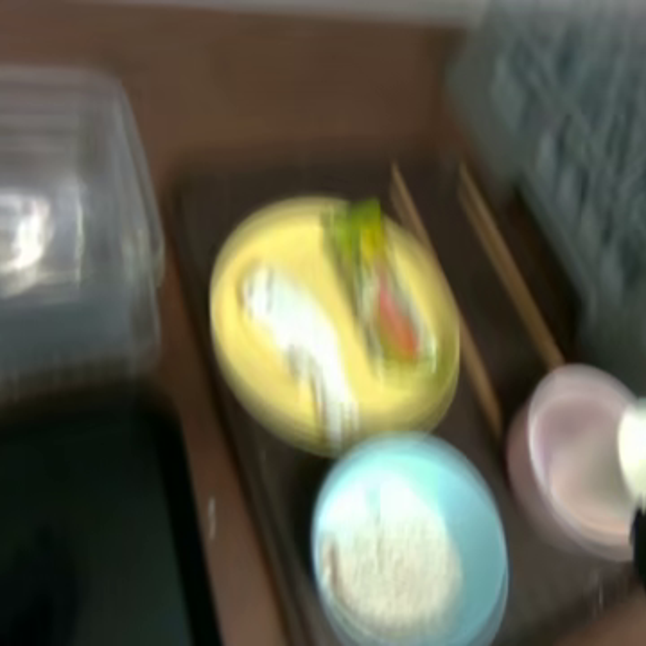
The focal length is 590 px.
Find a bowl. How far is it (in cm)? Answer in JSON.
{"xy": [406, 465], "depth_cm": 37.3}
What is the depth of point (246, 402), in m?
0.377
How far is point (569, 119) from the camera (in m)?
0.495
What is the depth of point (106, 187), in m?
0.388
